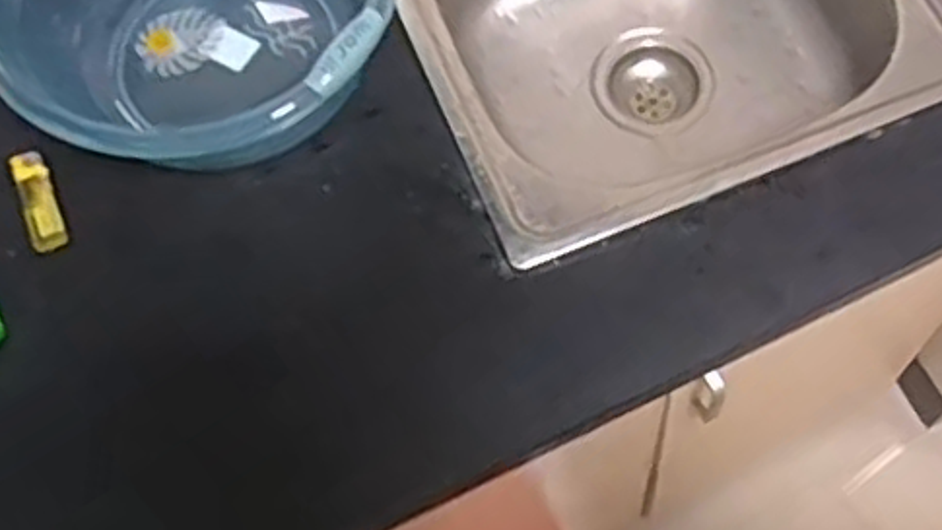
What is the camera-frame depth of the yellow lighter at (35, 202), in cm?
79.5
